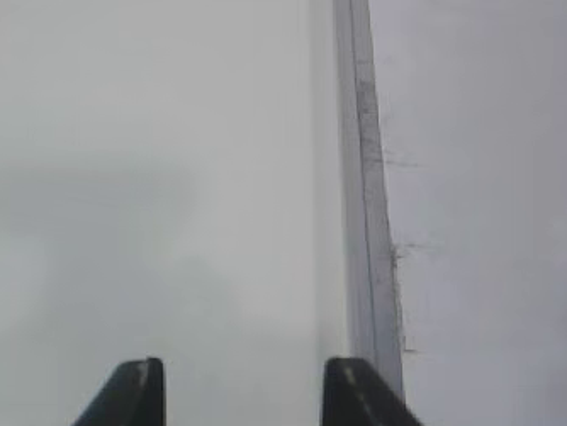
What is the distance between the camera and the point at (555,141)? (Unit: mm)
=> 427 mm
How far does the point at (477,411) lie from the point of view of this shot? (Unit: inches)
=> 13.2 in
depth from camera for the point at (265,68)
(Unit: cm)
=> 45.6 cm
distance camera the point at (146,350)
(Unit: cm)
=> 34.6 cm
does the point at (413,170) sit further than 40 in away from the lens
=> no
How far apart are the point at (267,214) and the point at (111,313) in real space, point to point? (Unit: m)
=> 0.088 m
